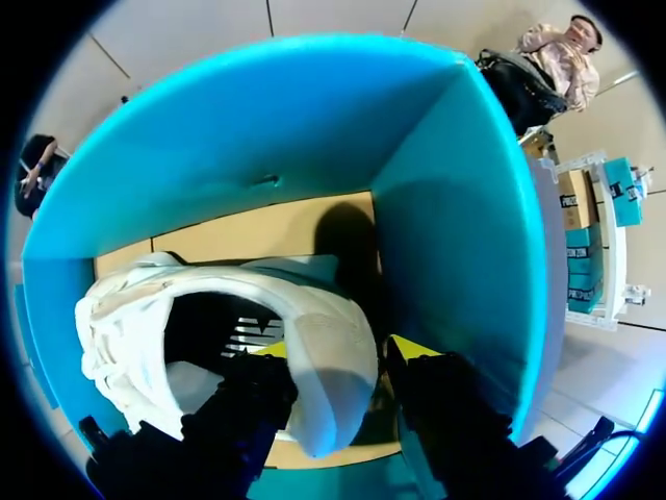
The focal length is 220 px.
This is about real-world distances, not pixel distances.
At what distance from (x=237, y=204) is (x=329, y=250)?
0.253 ft

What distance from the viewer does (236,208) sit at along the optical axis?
0.148 metres

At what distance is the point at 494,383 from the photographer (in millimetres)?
52

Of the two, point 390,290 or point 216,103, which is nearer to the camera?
point 216,103

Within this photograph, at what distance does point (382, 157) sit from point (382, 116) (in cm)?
4.0

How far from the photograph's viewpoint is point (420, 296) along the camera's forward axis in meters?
0.109

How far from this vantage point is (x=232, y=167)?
0.285ft

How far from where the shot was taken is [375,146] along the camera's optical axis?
94mm

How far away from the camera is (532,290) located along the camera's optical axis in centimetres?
4.0

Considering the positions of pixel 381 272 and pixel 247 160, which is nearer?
pixel 247 160

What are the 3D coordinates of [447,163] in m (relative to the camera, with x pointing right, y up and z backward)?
(0.034, 0.032, -0.064)

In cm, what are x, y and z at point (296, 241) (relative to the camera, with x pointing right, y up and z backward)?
(-3.9, 1.1, -16.4)

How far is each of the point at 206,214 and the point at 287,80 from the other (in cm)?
13.3

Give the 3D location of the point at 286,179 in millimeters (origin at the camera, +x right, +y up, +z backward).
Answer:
(-35, 44, -119)

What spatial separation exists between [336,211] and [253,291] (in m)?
0.107

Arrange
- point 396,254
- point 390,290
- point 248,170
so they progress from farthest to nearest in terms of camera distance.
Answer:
point 390,290 → point 396,254 → point 248,170

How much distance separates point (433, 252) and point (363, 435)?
20.0 cm

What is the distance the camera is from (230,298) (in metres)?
0.118

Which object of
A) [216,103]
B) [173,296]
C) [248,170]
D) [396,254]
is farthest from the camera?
[396,254]

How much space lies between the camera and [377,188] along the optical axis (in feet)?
0.488

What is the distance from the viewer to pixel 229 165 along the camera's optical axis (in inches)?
3.30

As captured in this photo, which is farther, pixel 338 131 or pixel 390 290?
pixel 390 290
